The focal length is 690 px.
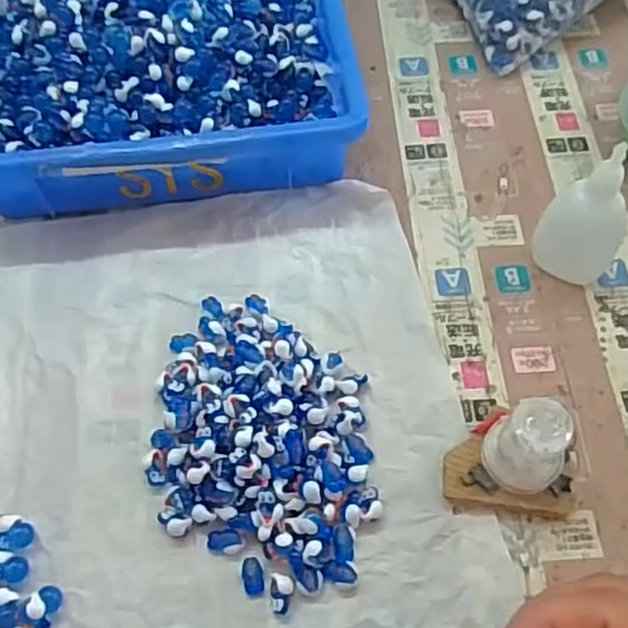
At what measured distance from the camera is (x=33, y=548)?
331 mm

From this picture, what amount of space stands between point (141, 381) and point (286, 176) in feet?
0.503

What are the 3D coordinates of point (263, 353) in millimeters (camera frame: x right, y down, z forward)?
(-27, 22, 374)

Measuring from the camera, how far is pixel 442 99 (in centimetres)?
49.5

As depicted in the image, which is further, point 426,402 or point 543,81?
point 543,81

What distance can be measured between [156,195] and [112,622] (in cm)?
24.7

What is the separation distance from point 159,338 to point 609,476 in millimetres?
255

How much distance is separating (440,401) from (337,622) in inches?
4.94

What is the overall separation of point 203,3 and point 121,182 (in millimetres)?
136

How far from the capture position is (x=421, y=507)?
13.30 inches

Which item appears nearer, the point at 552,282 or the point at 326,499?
the point at 326,499

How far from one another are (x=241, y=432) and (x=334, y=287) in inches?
4.48

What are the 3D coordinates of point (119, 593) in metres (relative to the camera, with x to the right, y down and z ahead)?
(-0.092, 0.133, 0.320)

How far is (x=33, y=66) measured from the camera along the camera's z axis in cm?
44.5

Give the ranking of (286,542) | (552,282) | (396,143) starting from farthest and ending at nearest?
(396,143)
(552,282)
(286,542)

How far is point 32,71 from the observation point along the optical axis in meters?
0.443

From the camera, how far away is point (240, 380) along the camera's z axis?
362 millimetres

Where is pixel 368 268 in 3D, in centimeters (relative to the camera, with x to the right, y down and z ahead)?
(3.3, -2.6, 41.8)

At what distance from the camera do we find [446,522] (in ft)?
1.098

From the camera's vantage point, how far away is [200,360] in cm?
37.5

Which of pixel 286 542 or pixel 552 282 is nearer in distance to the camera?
pixel 286 542

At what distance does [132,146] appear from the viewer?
0.394 m

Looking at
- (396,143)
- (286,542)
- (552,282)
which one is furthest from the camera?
(396,143)
